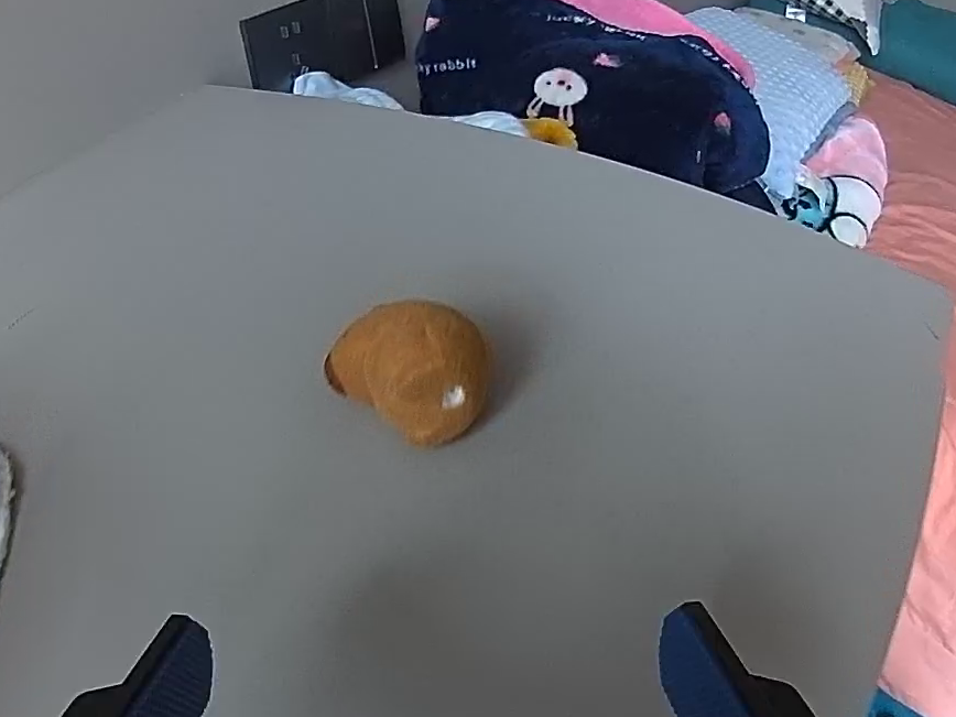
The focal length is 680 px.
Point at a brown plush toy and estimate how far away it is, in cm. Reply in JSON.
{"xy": [415, 362], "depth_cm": 17.1}
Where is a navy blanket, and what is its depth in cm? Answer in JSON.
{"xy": [641, 99], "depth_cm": 42.2}
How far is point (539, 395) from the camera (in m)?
0.195
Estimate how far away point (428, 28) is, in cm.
50.8
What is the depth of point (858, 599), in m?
0.143
